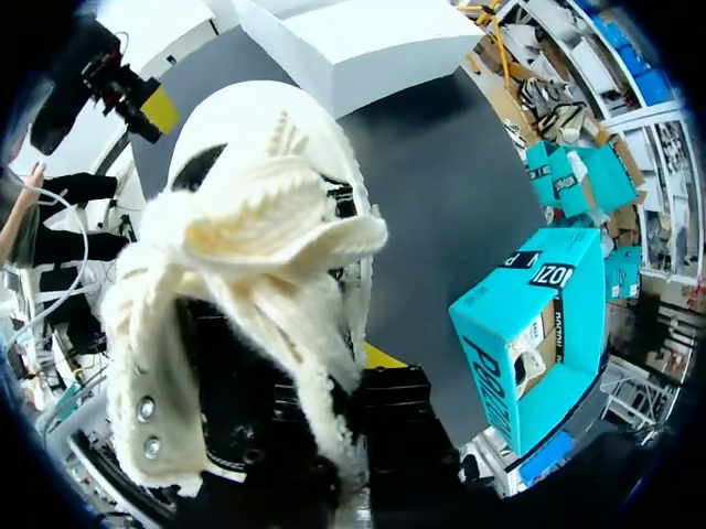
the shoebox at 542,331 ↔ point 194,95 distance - 91.1 cm
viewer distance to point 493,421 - 37.4 cm
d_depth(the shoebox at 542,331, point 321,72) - 20.3 cm
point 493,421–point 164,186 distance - 83.2 cm
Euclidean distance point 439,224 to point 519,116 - 149.6 cm
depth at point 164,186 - 29.3 cm
